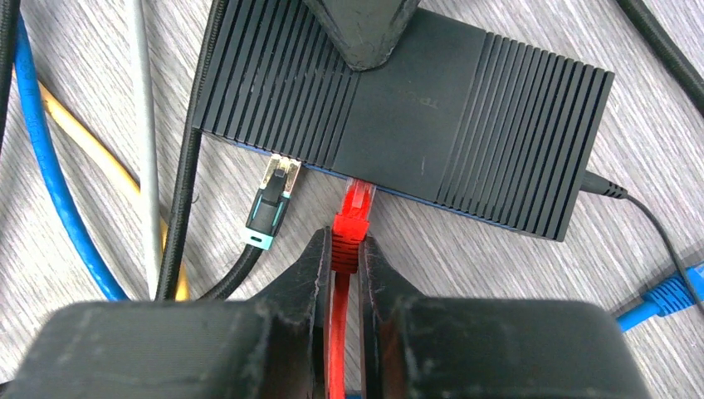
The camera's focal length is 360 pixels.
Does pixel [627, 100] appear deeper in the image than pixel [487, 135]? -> yes
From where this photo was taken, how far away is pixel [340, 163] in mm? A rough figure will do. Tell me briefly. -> 128 mm, roughly.
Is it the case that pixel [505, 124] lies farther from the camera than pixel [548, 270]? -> no
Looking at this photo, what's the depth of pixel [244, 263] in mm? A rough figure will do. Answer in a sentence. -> The camera is 141 mm from pixel [244, 263].
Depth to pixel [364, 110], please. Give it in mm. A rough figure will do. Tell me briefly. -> Somewhere near 127 mm.
